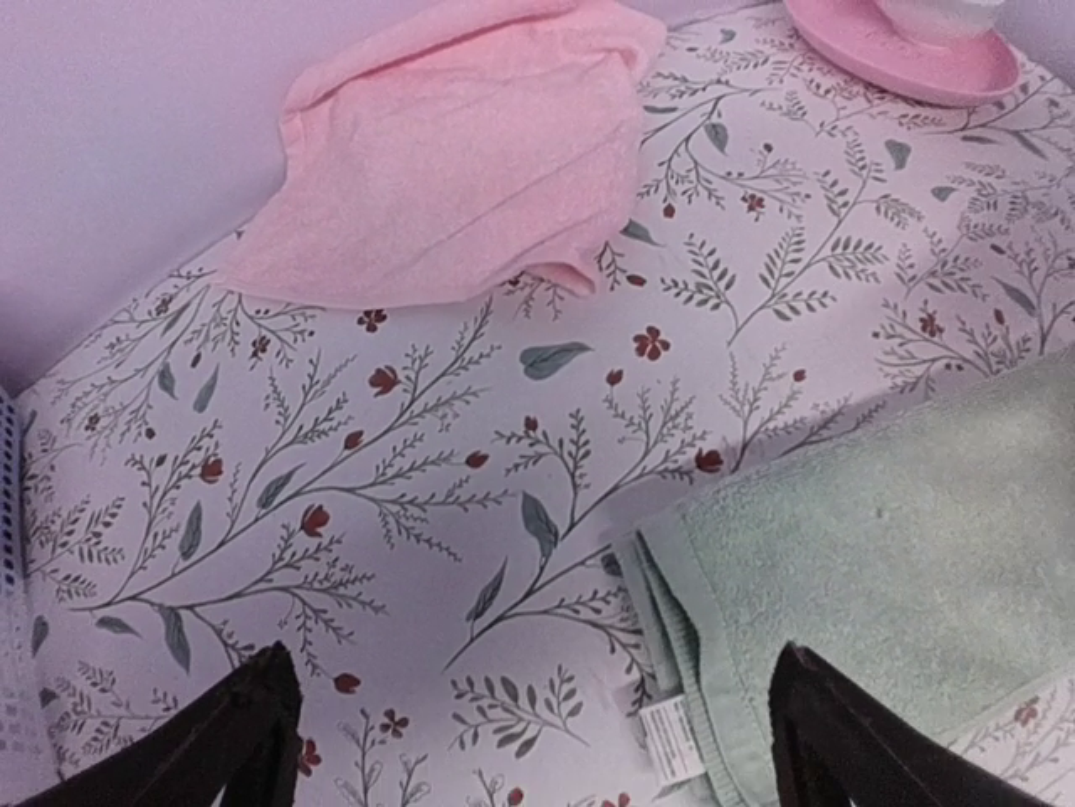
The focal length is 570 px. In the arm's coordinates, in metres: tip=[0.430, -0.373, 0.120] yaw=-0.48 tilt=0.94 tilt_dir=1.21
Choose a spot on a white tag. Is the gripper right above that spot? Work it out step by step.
White tag: at (669, 738)
Where the gripper would land: (584, 679)
Error right in the picture ≈ 0.031 m
Error up in the picture ≈ -0.025 m
Picture right, in the arm's axes = (cos(yaw), sin(yaw)) = (cos(-0.48), sin(-0.48)) = (0.887, -0.462)
Picture up, in the arm's axes = (-sin(yaw), cos(yaw)) = (0.462, 0.887)
Move = error right × picture right + error up × picture up = 0.031 × (0.887, -0.462) + (-0.025) × (0.462, 0.887) = (0.016, -0.036) m
New position = tip + move = (0.430, -0.373) + (0.016, -0.036) = (0.446, -0.409) m
Length of the move = √(0.016² + (-0.036)²) = 0.039 m
Lined up (within 0.02 m)? 0.039 ≥ 0.02, so no
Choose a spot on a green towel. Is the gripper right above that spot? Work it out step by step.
Green towel: at (904, 547)
Where the gripper would land: (584, 679)
Error right in the picture ≈ 0.133 m
Error up in the picture ≈ 0.038 m
Picture right, in the arm's axes = (cos(yaw), sin(yaw)) = (cos(-0.48), sin(-0.48)) = (0.887, -0.462)
Picture up, in the arm's axes = (-sin(yaw), cos(yaw)) = (0.462, 0.887)
Move = error right × picture right + error up × picture up = 0.133 × (0.887, -0.462) + 0.038 × (0.462, 0.887) = (0.136, -0.028) m
New position = tip + move = (0.430, -0.373) + (0.136, -0.028) = (0.566, -0.401) m
Length of the move = √(0.136² + (-0.028)²) = 0.139 m
Lined up (within 0.02 m)? 0.139 ≥ 0.02, so no
